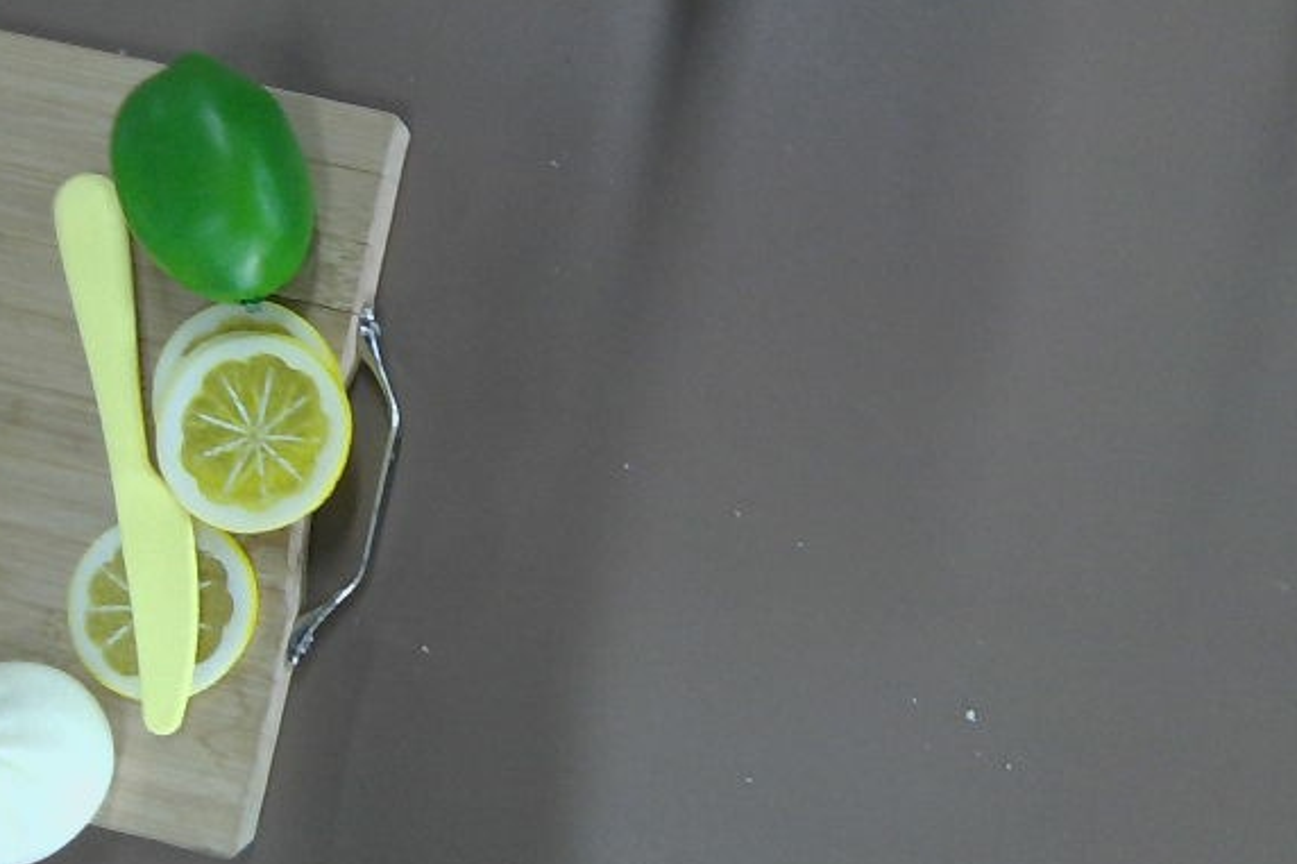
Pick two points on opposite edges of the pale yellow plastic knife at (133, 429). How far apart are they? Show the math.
True span ≈ 17.0 cm
Edges: (88, 176), (184, 711)
Span in pixels = sqrt((184 - 88)^2 + (711 - 176)^2) = 544 px
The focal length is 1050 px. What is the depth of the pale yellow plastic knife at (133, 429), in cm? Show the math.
Depth = focal length * true span / span in pixels = 1050 * 17.0 / 544 = 32.8 cm
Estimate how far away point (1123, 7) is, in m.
0.349
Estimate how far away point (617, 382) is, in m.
0.347
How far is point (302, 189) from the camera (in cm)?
30.9
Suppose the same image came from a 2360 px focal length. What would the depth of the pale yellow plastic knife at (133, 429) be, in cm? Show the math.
Depth = focal length * true span / span in pixels = 2360 * 17.0 / 544 = 73.8 cm
